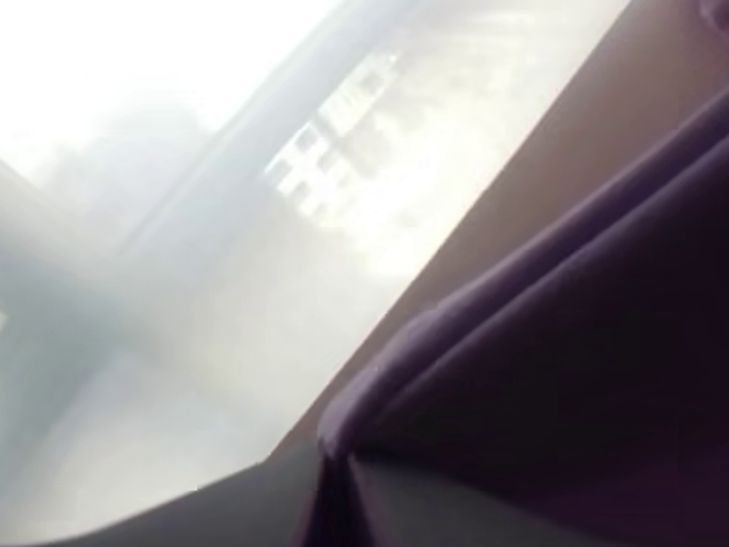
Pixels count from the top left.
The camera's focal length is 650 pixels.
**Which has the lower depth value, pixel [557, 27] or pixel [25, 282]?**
Pixel [25, 282]

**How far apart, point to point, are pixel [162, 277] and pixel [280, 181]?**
7.3 inches

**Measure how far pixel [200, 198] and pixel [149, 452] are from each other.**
13.6 inches

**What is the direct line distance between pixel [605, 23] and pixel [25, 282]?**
32.5 inches

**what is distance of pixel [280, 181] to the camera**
31.0 inches

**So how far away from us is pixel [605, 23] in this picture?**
32.3 inches

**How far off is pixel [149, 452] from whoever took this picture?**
31.9 inches

